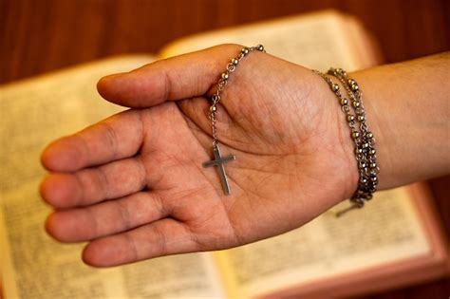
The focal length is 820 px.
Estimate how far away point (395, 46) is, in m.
0.541
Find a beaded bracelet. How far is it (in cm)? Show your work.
Pixel: (358, 137)
Edge pixels: (341, 68), (367, 199)
Size in the image = sqrt((367 - 341)^2 + (199 - 68)^2) = 134 px
Actual size: about 6.7 cm
Depth = focal length * actual size / size in the image = 820 * 6.7 / 134 = 41.0 cm
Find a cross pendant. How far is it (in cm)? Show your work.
Pixel: (220, 167)
Edge pixels: (215, 145), (228, 195)
Size in the image = sqrt((228 - 215)^2 + (195 - 145)^2) = 52 px
Actual size: about 2.5 cm
Depth = focal length * actual size / size in the image = 820 * 2.5 / 52 = 39.4 cm
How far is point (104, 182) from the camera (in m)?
0.373
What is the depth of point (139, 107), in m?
0.391
